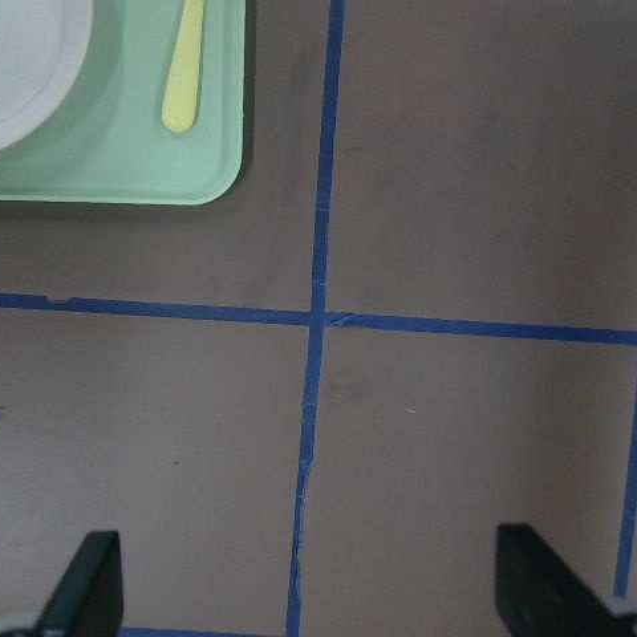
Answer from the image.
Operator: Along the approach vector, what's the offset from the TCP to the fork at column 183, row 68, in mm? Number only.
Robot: 278
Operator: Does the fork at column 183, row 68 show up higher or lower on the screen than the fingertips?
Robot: higher
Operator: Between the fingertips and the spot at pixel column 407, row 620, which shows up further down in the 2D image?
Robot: the spot at pixel column 407, row 620
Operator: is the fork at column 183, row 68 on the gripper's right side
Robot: no
